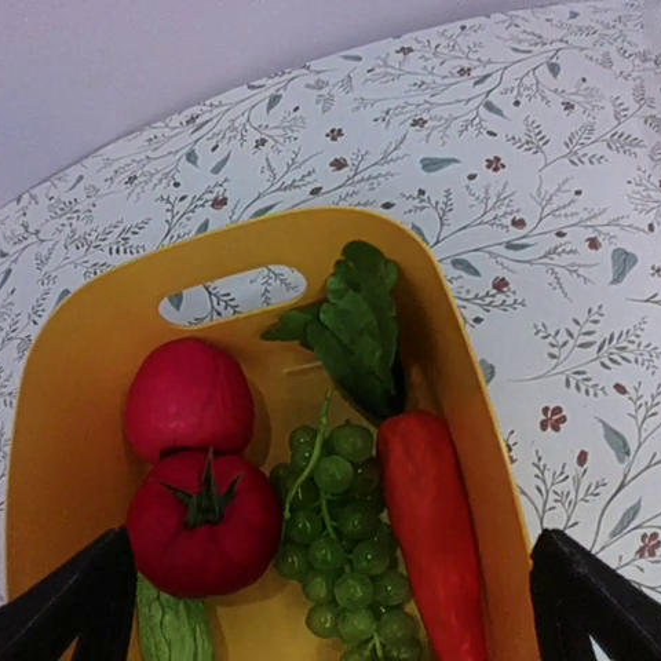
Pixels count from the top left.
Input: how much do we shift the wrist sideways to center the fingers on the yellow basket @ <61, 400>
Output: left: 0.14 meters
Input: Question for the scene: gripper goes 0.2 meters ahead in its facing direction — is the yellow basket @ <61, 400> still beyond it?
Output: no
